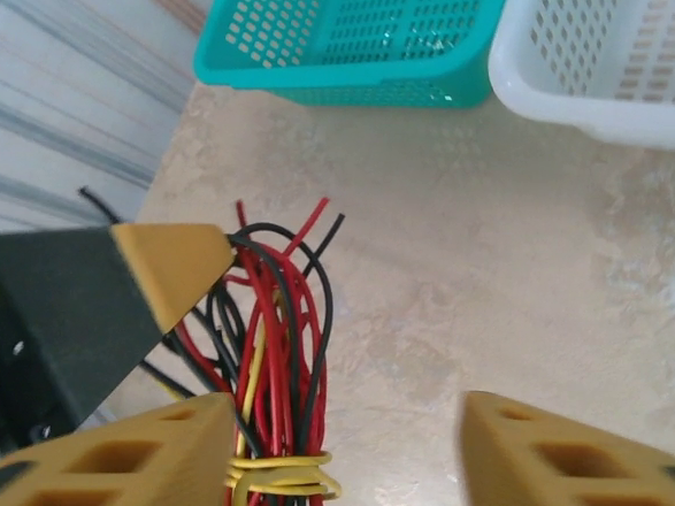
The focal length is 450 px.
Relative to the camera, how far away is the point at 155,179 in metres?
0.563

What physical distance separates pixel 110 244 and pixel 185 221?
39.3cm

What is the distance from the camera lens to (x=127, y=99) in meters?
0.578

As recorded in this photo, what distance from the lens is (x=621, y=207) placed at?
0.280m

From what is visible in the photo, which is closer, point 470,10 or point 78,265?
point 78,265

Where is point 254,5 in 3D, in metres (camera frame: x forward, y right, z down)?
(0.411, -0.076, -0.226)

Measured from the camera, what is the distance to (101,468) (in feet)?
0.237

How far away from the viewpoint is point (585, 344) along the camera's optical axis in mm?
272

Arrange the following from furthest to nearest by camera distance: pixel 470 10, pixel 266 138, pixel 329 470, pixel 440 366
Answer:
pixel 266 138, pixel 470 10, pixel 329 470, pixel 440 366

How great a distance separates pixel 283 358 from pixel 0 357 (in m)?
0.083

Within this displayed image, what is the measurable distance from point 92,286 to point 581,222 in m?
0.280

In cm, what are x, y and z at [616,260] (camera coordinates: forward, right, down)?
(27.4, 17.2, 0.5)

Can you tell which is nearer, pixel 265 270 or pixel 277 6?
pixel 265 270

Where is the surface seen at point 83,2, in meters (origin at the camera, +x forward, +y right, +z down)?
(0.511, -0.288, -0.283)

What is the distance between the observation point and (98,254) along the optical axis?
0.433 ft

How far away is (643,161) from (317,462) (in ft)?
0.879

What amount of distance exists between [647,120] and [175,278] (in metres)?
0.200

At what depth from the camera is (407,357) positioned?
1.086ft

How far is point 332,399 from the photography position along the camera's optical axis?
0.355 m

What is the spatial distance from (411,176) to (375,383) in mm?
165

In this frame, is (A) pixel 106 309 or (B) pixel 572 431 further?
(A) pixel 106 309

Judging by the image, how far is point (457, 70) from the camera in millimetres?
249

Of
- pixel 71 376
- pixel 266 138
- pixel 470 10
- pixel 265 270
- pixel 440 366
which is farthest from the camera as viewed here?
pixel 266 138
